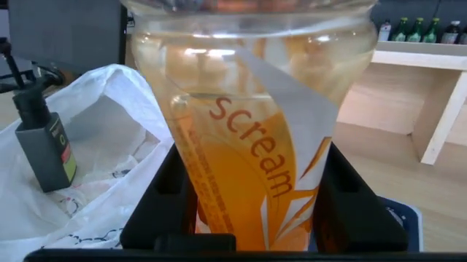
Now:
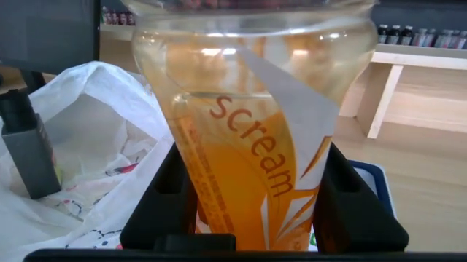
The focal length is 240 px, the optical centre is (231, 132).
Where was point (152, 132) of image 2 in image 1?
[160, 136]
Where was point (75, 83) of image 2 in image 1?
[96, 85]
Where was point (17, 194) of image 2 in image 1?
[32, 186]
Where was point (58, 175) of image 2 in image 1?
[68, 172]
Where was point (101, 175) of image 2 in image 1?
[106, 176]
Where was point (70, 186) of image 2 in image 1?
[77, 184]
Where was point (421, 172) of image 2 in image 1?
out of view
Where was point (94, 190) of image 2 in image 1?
[95, 190]
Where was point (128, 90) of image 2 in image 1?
[140, 93]
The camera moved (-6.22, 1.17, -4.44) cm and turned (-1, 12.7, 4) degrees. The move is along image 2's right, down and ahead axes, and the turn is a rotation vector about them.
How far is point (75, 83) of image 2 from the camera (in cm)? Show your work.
Match in image 1: (96, 85)
Lens distortion: small
Corrected for the turn = (96, 85) rotated by (1, -12.7, -4) degrees = (10, 85)
Shift in x = 10 - 75 = -65 px
Pixels from centre = 10 - 231 = -221 px
Depth = (focal length * move right - pixels from centre * move ahead) / shift = (240 * (-6.22) - (-221) * (-4.44)) / (-65) = (-1492.8 - 981.24) / (-65) = -2474.04 / (-65) = 38.1 cm
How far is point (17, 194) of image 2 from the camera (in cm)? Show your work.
Match in image 1: (32, 186)
Lens distortion: small
Corrected for the turn = (32, 186) rotated by (1, -12.7, -4) degrees = (-73, 214)
Shift in x = -73 - 17 = -90 px
Pixels from centre = -73 - 231 = -304 px
Depth = (focal length * move right - pixels from centre * move ahead) / shift = (240 * (-6.22) - (-304) * (-4.44)) / (-90) = (-1492.8 - 1349.76) / (-90) = -2842.56 / (-90) = 31.6 cm
